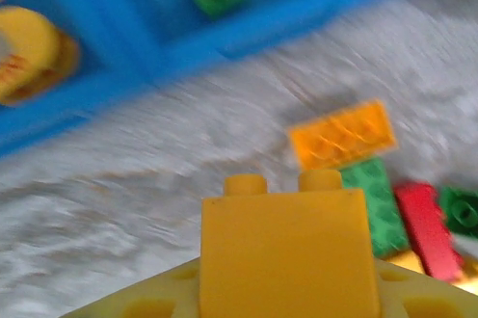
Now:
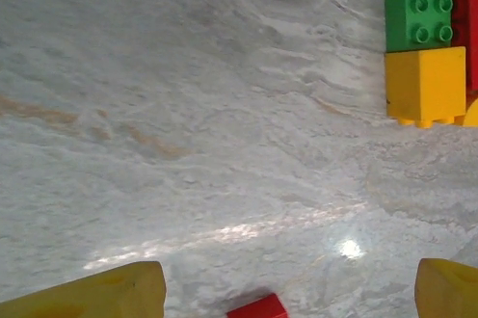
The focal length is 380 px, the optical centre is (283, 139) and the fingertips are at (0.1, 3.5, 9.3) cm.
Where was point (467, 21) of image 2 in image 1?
[412, 227]
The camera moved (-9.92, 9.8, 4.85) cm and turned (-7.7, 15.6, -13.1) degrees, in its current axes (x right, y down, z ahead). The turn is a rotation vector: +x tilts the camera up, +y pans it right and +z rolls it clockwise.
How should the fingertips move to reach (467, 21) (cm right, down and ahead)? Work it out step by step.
In image 1: (412, 227)
Lens distortion: small
Corrected for the turn = (412, 227) rotated by (7.7, -15.6, 13.1) degrees = (287, 185)
Disparity in x = 287 - 467 = -180 px
Pixels from centre = 287 - 283 = 4 px
Depth = (focal length · move right - pixels from centre · move ahead) / disparity = (380 · (-9.92) - 4 · 4.85) / (-180) = (-3769.6 - 19.4) / (-180) = -3789 / (-180) = 21.1 cm
Right of the camera ≈ 10.4 cm
Down from the camera ≈ -6.6 cm
Offset = (right, down, depth) - fingertips = (10.4, -6.6, 21.1) - (0.1, 3.5, 9.3) = (10.3, -10.1, 11.8) cm
If I closed now, would that point be between the fingertips? no
